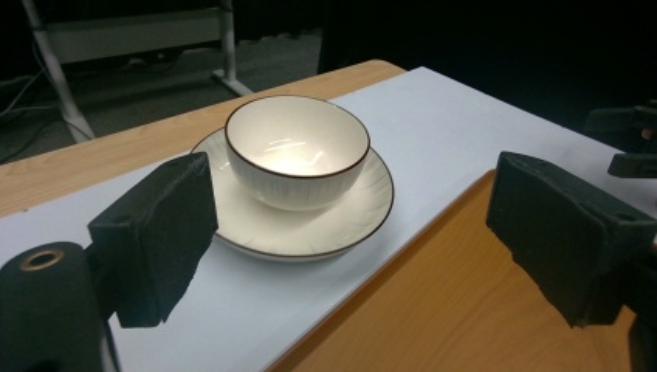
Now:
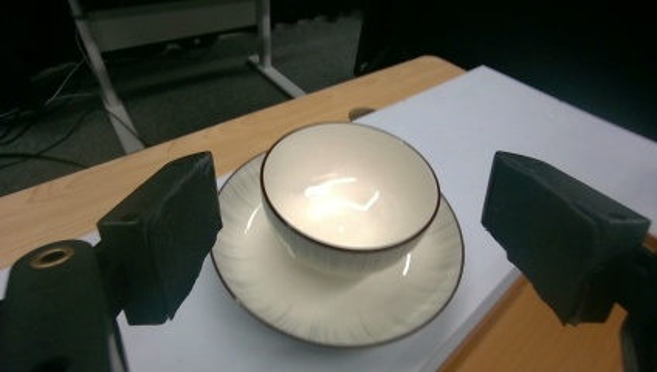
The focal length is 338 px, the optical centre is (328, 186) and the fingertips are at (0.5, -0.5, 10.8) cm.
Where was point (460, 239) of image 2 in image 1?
[391, 186]
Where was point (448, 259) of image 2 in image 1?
[381, 201]
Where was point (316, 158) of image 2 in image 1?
[273, 124]
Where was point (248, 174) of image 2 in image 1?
[215, 142]
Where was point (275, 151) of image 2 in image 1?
[236, 114]
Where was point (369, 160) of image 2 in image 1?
[316, 125]
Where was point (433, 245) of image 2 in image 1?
[369, 195]
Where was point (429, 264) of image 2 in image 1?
[367, 208]
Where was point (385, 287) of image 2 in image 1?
[330, 225]
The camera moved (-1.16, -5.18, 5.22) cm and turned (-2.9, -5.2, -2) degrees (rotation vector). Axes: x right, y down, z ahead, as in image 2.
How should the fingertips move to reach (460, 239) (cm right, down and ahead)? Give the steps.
Same point in image 1: (391, 186)
Lens distortion: small
With the camera's turn undone = (391, 186) rotated by (2.9, 5.2, 2) degrees = (424, 171)
Disparity in y = 171 - 239 = -68 px
Pixels from centre = 171 - 186 = -15 px
Depth = (focal length * move down - pixels from centre * move ahead) / disparity = (338 * (-5.18) - (-15) * 5.22) / (-68) = (-1750.84 - (-78.3)) / (-68) = -1672.54 / (-68) = 24.6 cm
Right of the camera = (x - centre x) * depth / focal length = (460 - 328) * 24.6 / 338 = 9.6 cm
Down from the camera = (y - centre y) * depth / focal length = (239 - 186) * 24.6 / 338 = 3.9 cm
Offset = (right, down, depth) - fingertips = (9.6, 3.9, 24.6) - (0.5, -0.5, 10.8) = (9.1, 4.4, 13.8) cm
Between the fingers? no
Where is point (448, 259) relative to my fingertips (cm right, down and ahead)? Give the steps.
Same point in image 1: (381, 201)
Lens distortion: small
With the camera's turn undone = (381, 201) rotated by (2.9, 5.2, 2) degrees = (413, 186)
Disparity in y = 186 - 259 = -73 px
Pixels from centre = 186 - 186 = 0 px
Depth = (focal length * move down - pixels from centre * move ahead) / disparity = (338 * (-5.18) - 0 * 5.22) / (-73) = (-1750.84 - 0) / (-73) = -1750.84 / (-73) = 24.0 cm
Right of the camera = (x - centre x) * depth / focal length = (448 - 328) * 24.0 / 338 = 8.5 cm
Down from the camera = (y - centre y) * depth / focal length = (259 - 186) * 24.0 / 338 = 5.2 cm
Offset = (right, down, depth) - fingertips = (8.5, 5.2, 24.0) - (0.5, -0.5, 10.8) = (8.0, 5.7, 13.2) cm
Between the fingers? no
